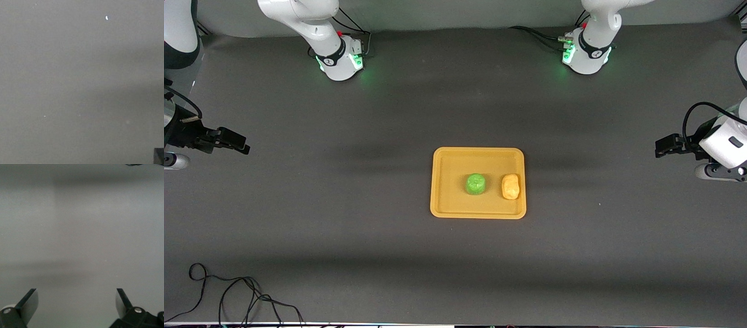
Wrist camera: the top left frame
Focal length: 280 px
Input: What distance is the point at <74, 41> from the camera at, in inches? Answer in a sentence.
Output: The depth of the point at <74, 41> is 19.9 inches.
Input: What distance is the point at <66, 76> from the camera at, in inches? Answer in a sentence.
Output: The depth of the point at <66, 76> is 20.8 inches.
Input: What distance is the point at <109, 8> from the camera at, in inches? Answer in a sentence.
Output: The depth of the point at <109, 8> is 19.1 inches.
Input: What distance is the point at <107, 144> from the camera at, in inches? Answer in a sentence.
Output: The depth of the point at <107, 144> is 22.3 inches.
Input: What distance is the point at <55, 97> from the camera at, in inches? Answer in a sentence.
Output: The depth of the point at <55, 97> is 21.3 inches.
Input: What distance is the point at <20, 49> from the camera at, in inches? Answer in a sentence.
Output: The depth of the point at <20, 49> is 20.3 inches.
